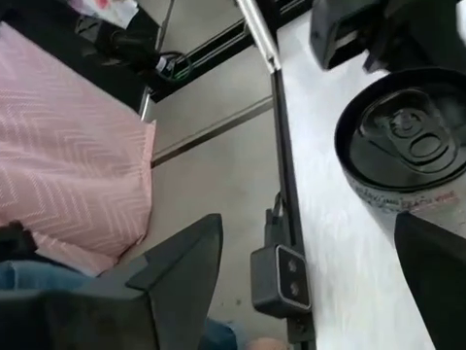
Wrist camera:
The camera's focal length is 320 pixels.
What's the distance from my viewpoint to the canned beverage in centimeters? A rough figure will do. 11
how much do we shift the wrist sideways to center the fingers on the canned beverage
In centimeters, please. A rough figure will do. right by 4
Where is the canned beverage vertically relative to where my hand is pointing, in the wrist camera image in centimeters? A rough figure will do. up by 3
